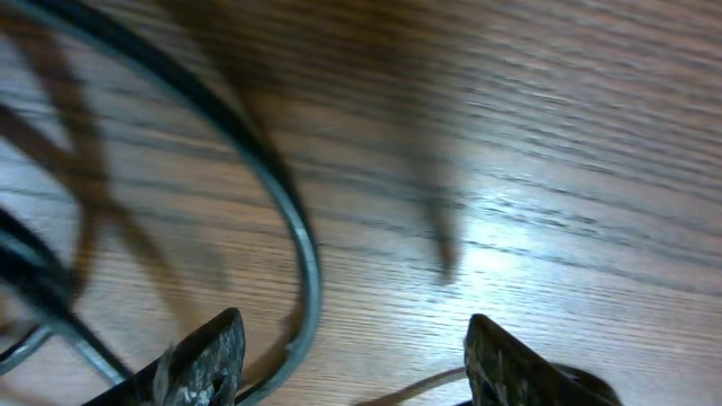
How far does point [578, 301] lie from the point of view of this shot in m?
=> Its depth is about 0.111 m.
Estimate the camera's range to point [174, 152]. Report lengths in m.
=> It's roughly 0.079 m from the lens.
is point [339, 142] more distant from the lens than point [692, 314]
=> no
Please estimate how far point [339, 142] lies from point [578, 131]. Report lengths in m.
=> roughly 0.053 m
How far is point [78, 173] located from point [174, 152] in m?
=> It comes to 0.023 m.
